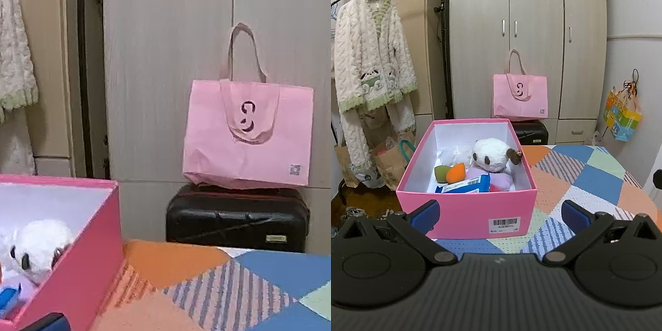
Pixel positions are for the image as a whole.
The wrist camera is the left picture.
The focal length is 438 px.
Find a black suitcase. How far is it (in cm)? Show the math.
Position in the image: (238, 219)
Edges: (166, 209), (309, 220)
Span in pixels = sqrt((309 - 166)**2 + (220 - 209)**2) = 143 px
Physical span ~ 35.2 cm
Distance from the camera = focal length * physical span / span in pixels = 438 * 35.2 / 143 = 107.8 cm
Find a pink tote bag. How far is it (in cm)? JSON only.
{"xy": [249, 140], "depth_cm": 105.9}
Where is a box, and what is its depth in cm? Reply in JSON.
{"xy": [76, 280], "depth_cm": 39.5}
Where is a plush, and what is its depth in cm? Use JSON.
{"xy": [39, 251], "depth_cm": 41.5}
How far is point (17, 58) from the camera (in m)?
1.099
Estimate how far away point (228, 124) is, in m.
1.067
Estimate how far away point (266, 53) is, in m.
1.085
